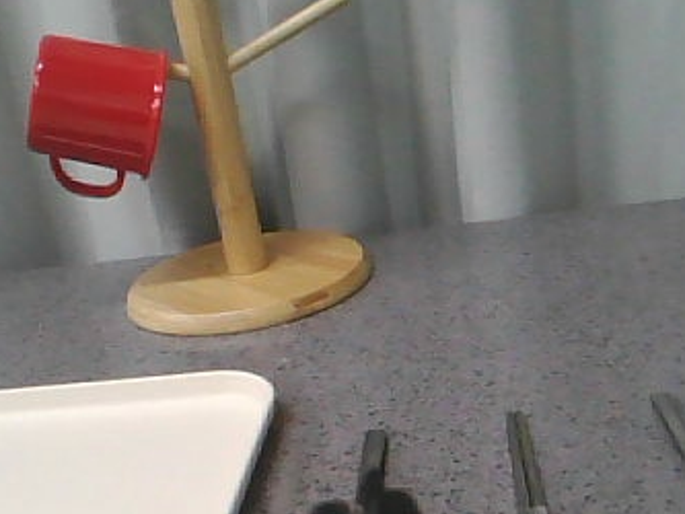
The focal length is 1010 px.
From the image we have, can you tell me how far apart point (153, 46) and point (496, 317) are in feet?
0.988

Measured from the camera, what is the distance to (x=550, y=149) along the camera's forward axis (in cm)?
67.3

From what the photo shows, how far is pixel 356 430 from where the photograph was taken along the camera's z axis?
0.433 meters

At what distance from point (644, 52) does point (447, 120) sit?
0.130 metres

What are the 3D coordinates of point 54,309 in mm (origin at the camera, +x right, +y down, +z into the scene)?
(-180, 33, 634)

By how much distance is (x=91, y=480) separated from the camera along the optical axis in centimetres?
42.2

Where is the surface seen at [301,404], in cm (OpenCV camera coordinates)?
(-1.9, 6.8, 46.3)

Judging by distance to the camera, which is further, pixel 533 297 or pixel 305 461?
pixel 533 297

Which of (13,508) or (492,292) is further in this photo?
(492,292)

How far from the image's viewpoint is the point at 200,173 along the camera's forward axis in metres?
0.704

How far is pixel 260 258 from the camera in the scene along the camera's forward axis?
61.1 centimetres

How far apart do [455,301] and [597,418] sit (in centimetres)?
15.3

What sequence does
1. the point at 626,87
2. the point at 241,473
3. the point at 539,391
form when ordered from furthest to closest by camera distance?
the point at 626,87, the point at 539,391, the point at 241,473

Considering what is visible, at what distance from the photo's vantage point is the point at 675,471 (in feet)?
1.214

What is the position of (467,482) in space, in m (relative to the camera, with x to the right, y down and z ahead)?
(0.048, 0.086, 0.382)

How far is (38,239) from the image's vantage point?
738 millimetres

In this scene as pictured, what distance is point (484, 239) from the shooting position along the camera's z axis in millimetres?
645

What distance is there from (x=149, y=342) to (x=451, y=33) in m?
0.272

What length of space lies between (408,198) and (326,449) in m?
0.304

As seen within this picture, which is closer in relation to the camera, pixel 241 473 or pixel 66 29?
pixel 241 473

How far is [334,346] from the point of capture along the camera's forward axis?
0.521 m

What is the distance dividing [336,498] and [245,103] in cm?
35.6

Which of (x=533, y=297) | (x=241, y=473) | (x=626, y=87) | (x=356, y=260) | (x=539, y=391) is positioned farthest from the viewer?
(x=626, y=87)
